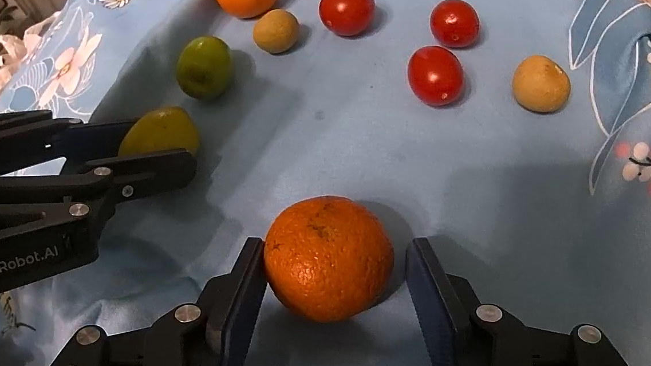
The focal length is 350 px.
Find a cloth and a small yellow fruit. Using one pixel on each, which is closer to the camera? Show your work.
Cloth: pixel (567, 216), depth ≈ 11.6 cm
Small yellow fruit: pixel (277, 27), depth ≈ 18.6 cm
Depths: 11.6 < 18.6
Closer to the camera: cloth
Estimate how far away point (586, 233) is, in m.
0.10
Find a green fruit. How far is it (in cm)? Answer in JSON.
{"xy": [204, 63], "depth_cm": 17.1}
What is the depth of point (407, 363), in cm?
10.0
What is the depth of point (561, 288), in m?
0.10
